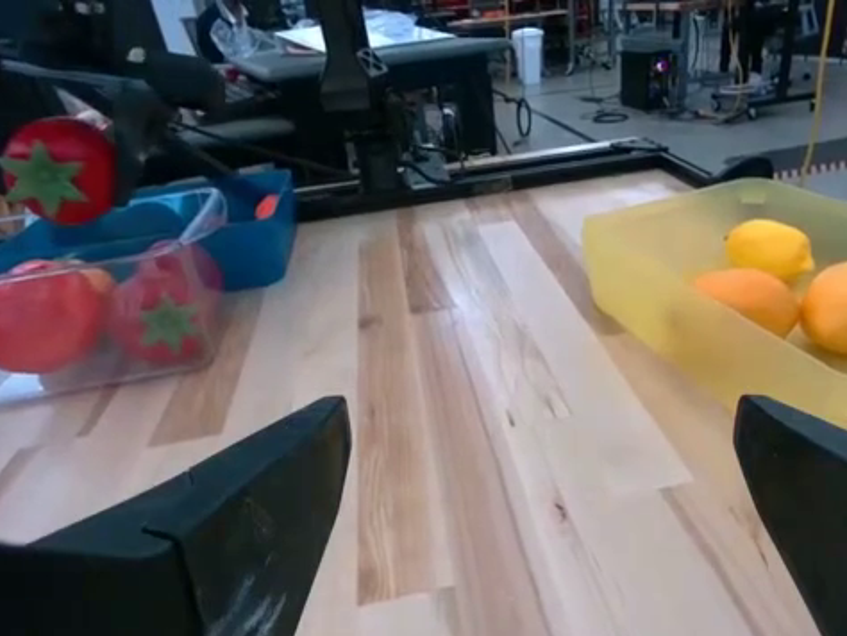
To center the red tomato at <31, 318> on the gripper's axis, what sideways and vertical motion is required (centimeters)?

33 cm to the left / 8 cm down

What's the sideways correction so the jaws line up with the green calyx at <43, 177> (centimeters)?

31 cm to the left

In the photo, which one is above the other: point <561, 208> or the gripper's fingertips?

point <561, 208>

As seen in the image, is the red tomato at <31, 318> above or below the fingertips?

above

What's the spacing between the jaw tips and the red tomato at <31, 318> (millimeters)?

roughly 432 mm

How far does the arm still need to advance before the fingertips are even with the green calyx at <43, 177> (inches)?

roughly 11 in

